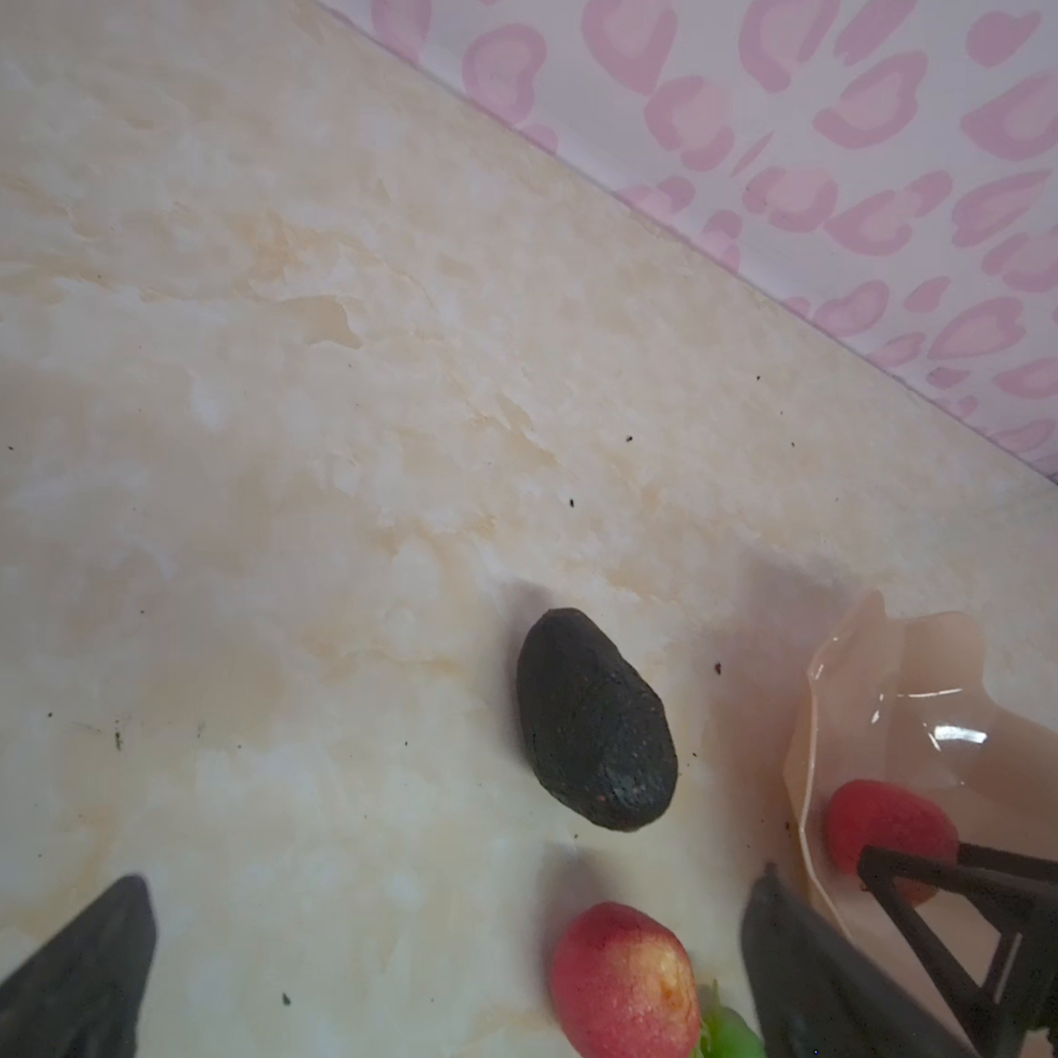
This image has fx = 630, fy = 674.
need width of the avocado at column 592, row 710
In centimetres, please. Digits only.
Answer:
5.8
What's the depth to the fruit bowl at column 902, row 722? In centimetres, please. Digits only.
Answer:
38.4
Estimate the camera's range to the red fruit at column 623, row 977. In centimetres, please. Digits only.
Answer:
22.3
